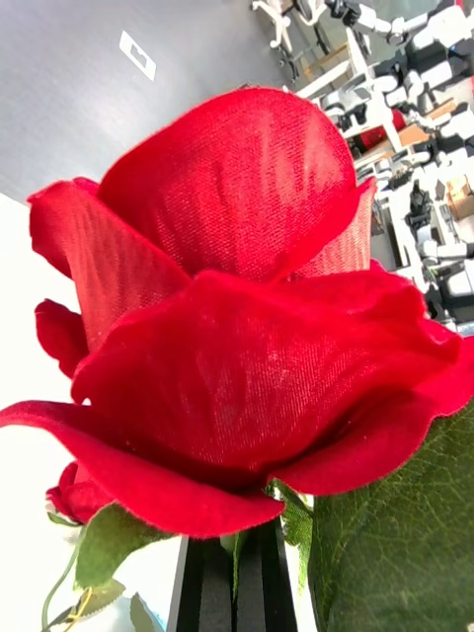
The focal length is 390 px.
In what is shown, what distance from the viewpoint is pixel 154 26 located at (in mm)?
2245

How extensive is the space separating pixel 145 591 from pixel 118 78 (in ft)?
6.83

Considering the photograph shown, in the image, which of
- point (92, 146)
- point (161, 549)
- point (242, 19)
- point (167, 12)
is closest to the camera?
point (161, 549)

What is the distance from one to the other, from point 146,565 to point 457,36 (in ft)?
8.83

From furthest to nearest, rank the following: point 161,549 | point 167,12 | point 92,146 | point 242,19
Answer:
point 242,19, point 167,12, point 92,146, point 161,549

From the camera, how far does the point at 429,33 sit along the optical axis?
6.808 feet

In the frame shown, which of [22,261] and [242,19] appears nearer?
[22,261]

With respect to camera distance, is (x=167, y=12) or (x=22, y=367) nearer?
(x=22, y=367)

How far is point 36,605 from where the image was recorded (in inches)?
12.74

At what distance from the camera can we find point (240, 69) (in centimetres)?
314.2

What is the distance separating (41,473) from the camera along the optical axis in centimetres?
35.7

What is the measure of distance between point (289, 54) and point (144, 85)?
3.00 m

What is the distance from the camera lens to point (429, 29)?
6.794 ft

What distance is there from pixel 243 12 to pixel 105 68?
2637mm

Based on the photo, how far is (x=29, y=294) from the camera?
398mm

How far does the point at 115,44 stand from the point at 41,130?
0.83 meters

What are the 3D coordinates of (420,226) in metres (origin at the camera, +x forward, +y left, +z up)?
(2.045, -0.983, 0.476)

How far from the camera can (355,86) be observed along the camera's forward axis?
7.589ft

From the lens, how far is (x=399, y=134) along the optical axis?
15.146 ft

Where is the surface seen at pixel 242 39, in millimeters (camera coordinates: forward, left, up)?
(3400, -67, 2463)

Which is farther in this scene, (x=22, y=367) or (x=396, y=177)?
(x=396, y=177)

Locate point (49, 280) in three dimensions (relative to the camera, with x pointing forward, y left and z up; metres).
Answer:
(0.421, 0.202, 0.038)

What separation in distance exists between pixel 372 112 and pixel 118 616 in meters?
2.68
